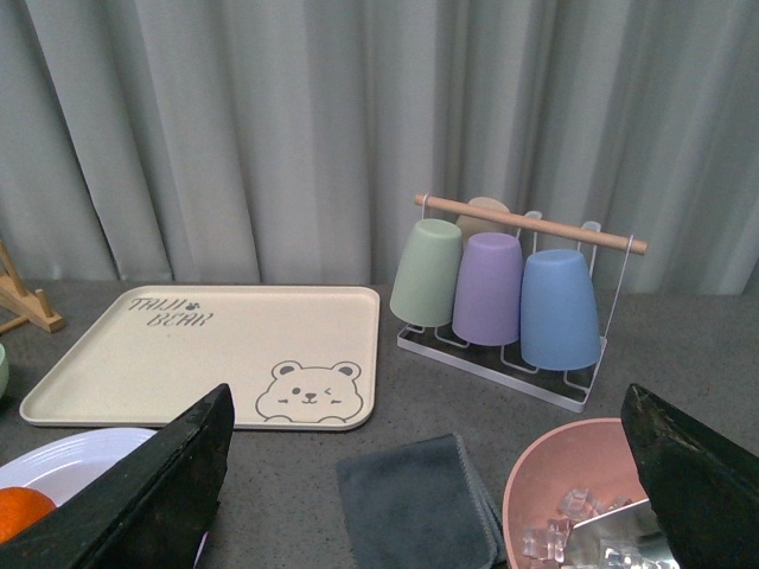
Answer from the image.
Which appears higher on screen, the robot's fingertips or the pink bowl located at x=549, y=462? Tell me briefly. The robot's fingertips are higher in the frame.
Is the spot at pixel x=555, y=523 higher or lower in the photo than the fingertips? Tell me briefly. In the photo, the spot at pixel x=555, y=523 appears lower than the fingertips.
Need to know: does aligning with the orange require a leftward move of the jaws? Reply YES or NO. YES.
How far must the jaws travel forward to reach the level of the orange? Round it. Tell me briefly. Roughly 0.14 meters.
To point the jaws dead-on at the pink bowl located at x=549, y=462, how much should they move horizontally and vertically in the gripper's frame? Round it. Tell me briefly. Move the gripper 0.12 meters right and 0.21 meters down.
